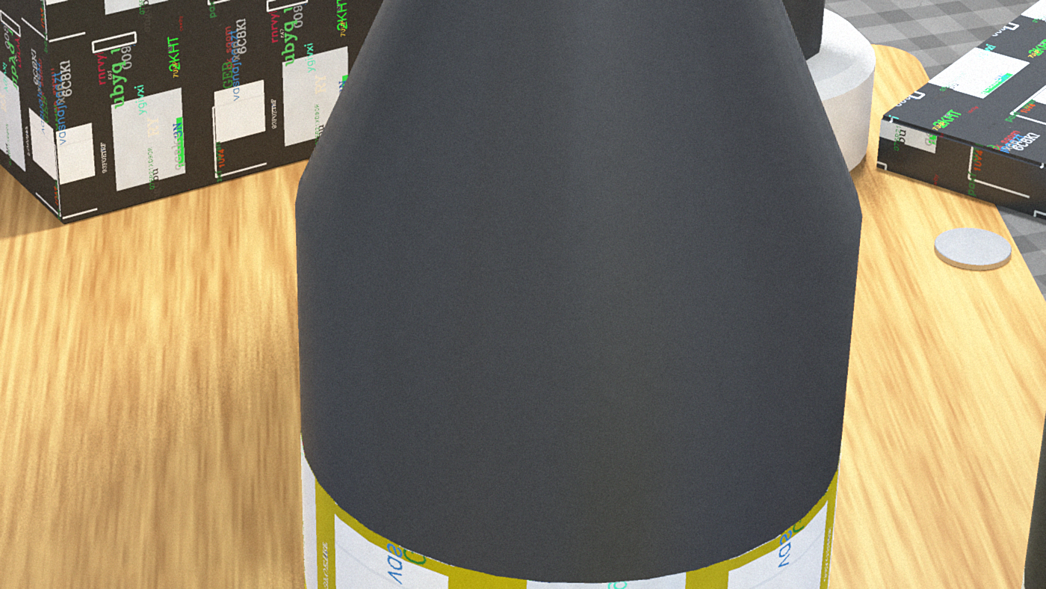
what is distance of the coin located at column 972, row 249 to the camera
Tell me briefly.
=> 0.732 m from the camera.
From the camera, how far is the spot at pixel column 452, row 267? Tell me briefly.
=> About 0.327 m from the camera.
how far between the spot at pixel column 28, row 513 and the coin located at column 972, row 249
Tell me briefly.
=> Looks like 0.272 m.
